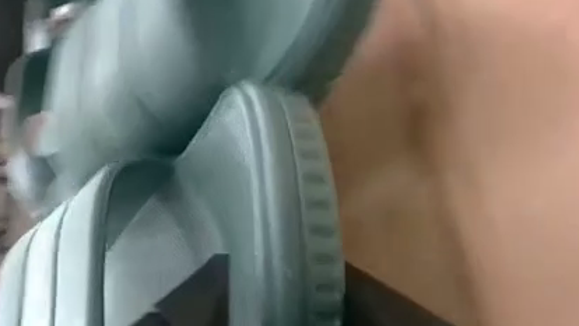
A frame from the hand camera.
### I need to know which is nearer the camera, the surface at (448, 65) or the surface at (42, 265). Tell me briefly.
The surface at (42, 265), it seems.

### What's the depth of the surface at (213, 0) in this frame? Tell me briefly.
Estimated at 0.148m.

### Which has more distance from the camera: the surface at (290, 0) or the surface at (341, 311)? Tell me briefly.
The surface at (290, 0), by depth.

### Which is the closer of the two, the surface at (220, 77) or the surface at (80, 218)? Tell me briefly.
The surface at (80, 218), by the look of it.

